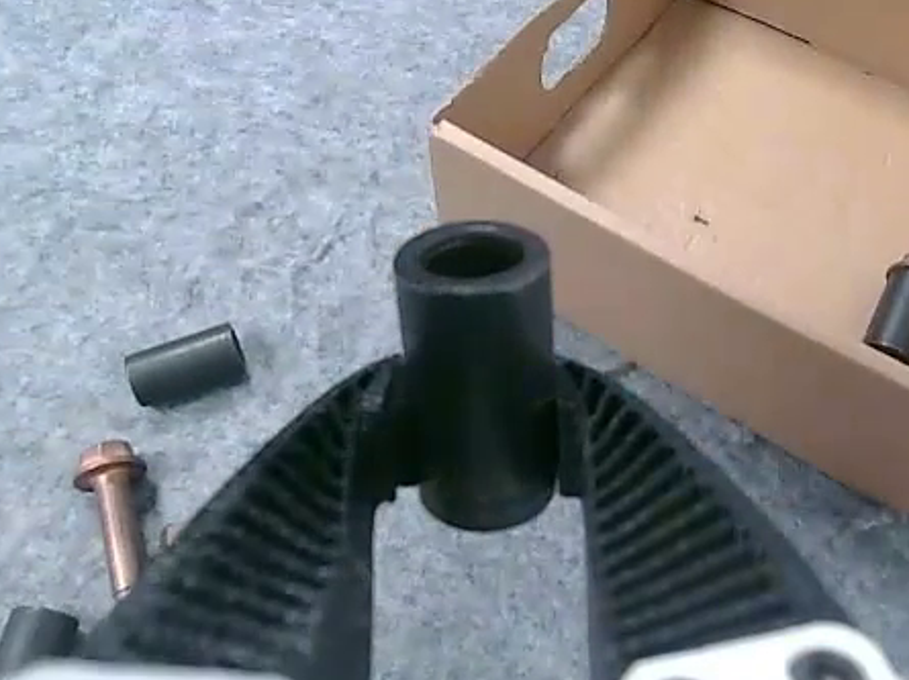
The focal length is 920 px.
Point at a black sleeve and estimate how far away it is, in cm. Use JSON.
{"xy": [476, 313], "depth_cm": 11.7}
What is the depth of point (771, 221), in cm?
35.8
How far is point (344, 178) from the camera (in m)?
0.365
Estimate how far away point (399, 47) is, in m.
0.411
